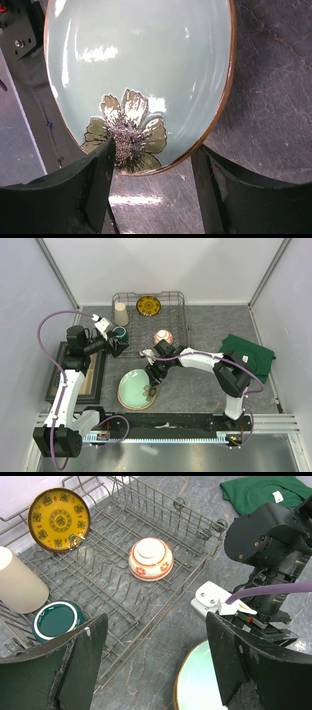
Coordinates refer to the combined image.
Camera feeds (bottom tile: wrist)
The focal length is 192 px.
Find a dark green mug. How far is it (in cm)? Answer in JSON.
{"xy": [57, 619], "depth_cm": 32.5}
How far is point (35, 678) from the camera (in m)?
0.063
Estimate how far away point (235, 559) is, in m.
0.232
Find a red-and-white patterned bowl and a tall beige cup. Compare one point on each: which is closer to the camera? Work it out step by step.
Red-and-white patterned bowl: at (151, 559), depth ≈ 42.8 cm
Tall beige cup: at (17, 586), depth ≈ 35.2 cm
Compare the depths: 35.2 < 42.8
Closer to the camera: tall beige cup
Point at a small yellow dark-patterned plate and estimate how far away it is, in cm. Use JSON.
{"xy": [58, 519], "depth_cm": 45.4}
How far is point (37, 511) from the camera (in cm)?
41.1
